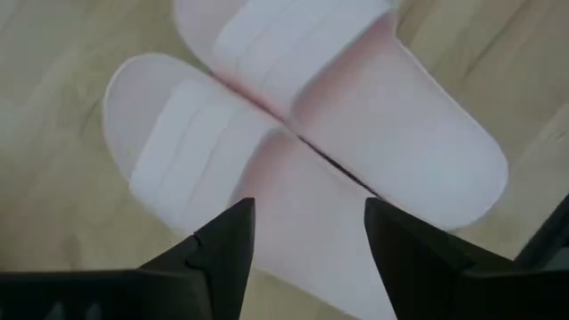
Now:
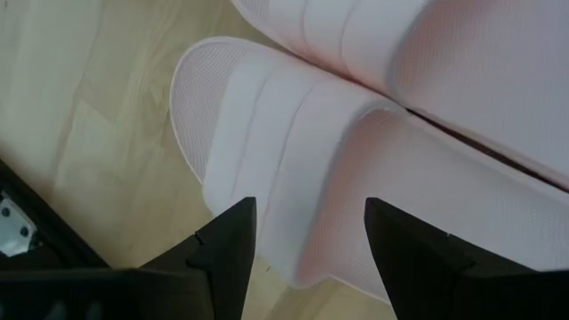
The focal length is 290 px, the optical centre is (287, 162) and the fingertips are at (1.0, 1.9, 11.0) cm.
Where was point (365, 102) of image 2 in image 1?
[272, 128]
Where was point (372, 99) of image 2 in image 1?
[276, 126]
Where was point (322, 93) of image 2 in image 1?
[244, 119]
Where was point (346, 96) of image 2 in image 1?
[259, 123]
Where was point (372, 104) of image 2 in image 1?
[276, 130]
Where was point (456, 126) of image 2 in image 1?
[327, 152]
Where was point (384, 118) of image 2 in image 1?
[282, 140]
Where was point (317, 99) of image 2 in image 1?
[240, 123]
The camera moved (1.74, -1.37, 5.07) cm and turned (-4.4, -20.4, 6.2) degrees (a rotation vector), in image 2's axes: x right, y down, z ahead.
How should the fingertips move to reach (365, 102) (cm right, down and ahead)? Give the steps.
Match in image 1: (272, 128)
Lens distortion: small
Without the rotation = (272, 128) rotated by (4.4, 20.4, -6.2) degrees = (373, 99)
Shift in x = 373 - 365 = 8 px, too small to triangulate
Estimated depth ≈ 11.6 cm
Right of the camera = (x - centre x) × depth / focal length = (365 - 287) × 11.6 / 290 = 3.1 cm
Down from the camera = (y - centre y) × depth / focal length = (102 - 162) × 11.6 / 290 = -2.4 cm
From the fingertips = (right, down, depth) - fingertips = (3.1, -2.4, 11.6) - (1.0, 1.9, 11.0) = (2.1, -4.3, 0.6) cm
Between the fingers? no
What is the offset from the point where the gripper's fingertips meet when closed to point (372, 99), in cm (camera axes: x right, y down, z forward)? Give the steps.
Match in image 1: (276, 126)
Lens distortion: small
Without the rotation = (276, 126) rotated by (4.4, 20.4, -6.2) degrees = (377, 96)
Shift in x = 377 - 372 = 5 px, too small to triangulate
Estimated depth ≈ 11.8 cm
Right of the camera = (x - centre x) × depth / focal length = (372 - 287) × 11.8 / 290 = 3.5 cm
Down from the camera = (y - centre y) × depth / focal length = (99 - 162) × 11.8 / 290 = -2.6 cm
From the fingertips = (right, down, depth) - fingertips = (3.5, -2.6, 11.8) - (1.0, 1.9, 11.0) = (2.5, -4.5, 0.8) cm
Between the fingers? no
